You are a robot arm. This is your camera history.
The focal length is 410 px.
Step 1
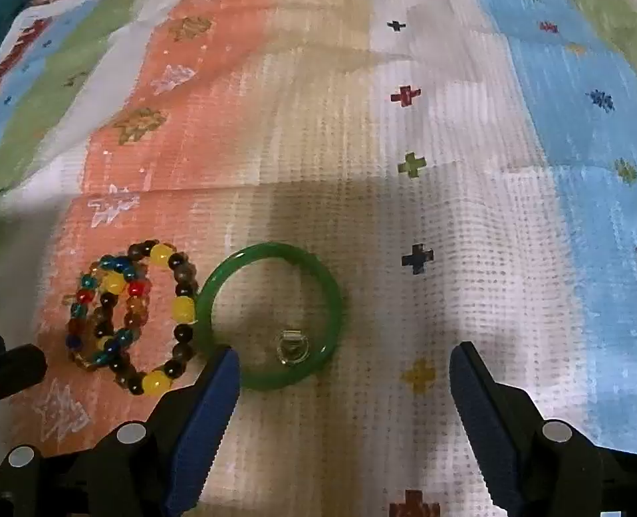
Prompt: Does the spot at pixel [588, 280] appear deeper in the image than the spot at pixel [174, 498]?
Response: yes

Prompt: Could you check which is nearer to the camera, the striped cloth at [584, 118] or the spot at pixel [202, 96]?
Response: the striped cloth at [584, 118]

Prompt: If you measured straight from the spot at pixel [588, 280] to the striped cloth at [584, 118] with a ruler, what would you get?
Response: 11.8 centimetres

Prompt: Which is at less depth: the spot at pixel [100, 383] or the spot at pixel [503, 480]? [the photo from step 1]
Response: the spot at pixel [503, 480]

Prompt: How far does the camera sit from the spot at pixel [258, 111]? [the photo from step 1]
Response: 26.5 centimetres

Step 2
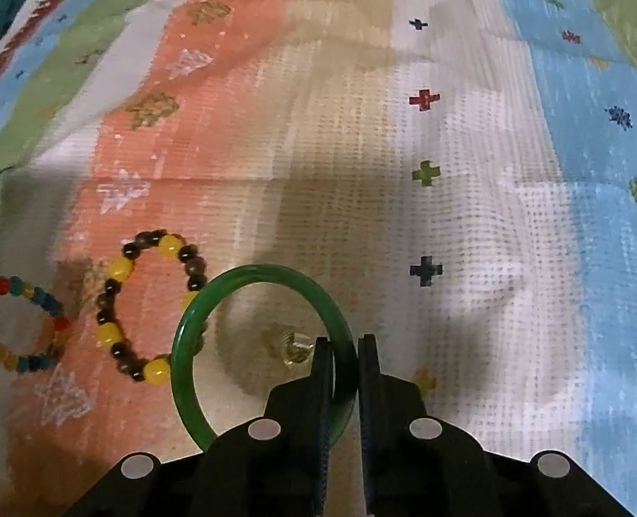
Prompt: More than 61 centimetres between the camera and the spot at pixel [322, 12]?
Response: no

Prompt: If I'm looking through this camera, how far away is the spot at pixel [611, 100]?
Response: 22.1 centimetres

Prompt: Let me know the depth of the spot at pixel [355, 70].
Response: 26.5 centimetres

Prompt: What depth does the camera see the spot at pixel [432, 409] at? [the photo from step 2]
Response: 16.5 centimetres

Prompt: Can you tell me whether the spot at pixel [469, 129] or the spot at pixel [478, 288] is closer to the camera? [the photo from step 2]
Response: the spot at pixel [478, 288]

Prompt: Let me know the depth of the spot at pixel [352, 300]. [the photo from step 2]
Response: 19.6 centimetres

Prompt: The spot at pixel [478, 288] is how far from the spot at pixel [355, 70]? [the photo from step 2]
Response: 17.5 centimetres

